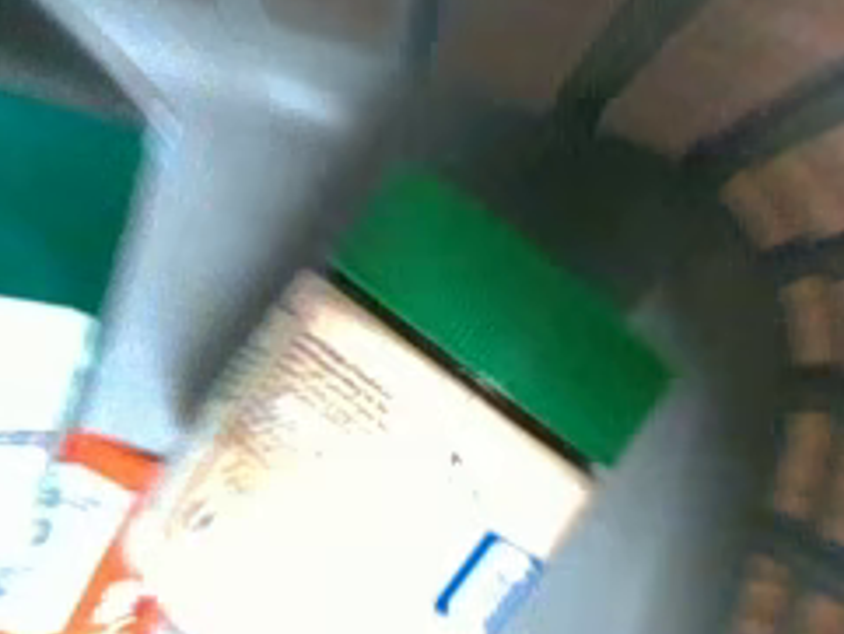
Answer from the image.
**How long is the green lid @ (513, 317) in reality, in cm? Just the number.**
6.1

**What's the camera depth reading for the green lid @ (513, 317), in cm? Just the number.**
19.3

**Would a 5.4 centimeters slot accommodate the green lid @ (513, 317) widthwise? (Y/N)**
Y

